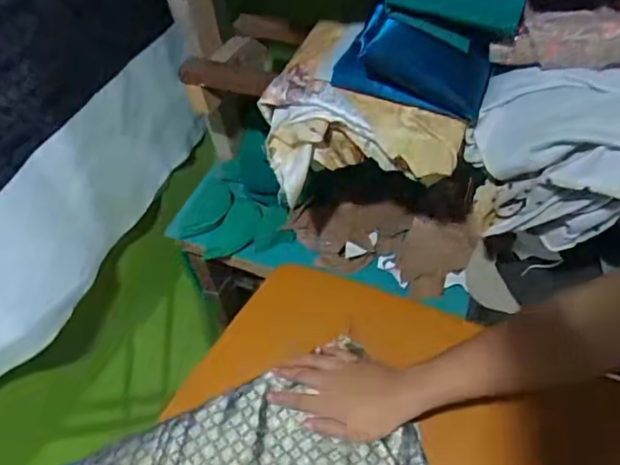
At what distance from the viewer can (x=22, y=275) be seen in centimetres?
72.5

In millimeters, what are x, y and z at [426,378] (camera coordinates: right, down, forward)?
(113, 141, 510)

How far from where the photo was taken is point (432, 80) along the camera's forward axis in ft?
1.816

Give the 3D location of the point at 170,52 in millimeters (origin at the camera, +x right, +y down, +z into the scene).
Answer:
(-234, -302, 872)

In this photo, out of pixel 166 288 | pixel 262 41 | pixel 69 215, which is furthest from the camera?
pixel 166 288

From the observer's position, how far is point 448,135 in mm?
572

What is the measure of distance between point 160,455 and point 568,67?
56.1 cm

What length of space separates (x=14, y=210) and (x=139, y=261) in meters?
0.381

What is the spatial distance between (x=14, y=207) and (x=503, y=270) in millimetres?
674

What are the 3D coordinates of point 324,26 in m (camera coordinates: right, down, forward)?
(0.019, -0.262, 0.658)

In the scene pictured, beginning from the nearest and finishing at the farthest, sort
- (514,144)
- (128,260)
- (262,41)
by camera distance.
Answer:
(514,144)
(262,41)
(128,260)

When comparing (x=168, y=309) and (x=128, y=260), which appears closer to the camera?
(x=128, y=260)

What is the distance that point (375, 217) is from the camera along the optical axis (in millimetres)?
871

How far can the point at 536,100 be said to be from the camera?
0.526 m

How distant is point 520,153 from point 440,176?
3.49 inches

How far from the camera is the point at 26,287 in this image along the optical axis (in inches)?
29.13

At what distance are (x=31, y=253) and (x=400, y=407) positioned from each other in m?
0.532

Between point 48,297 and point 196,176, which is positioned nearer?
point 48,297

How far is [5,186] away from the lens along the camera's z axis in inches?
25.29

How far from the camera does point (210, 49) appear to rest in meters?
0.892

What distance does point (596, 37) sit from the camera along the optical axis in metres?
0.489

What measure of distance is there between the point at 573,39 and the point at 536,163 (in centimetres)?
12.3

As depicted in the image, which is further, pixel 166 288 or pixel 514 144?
pixel 166 288
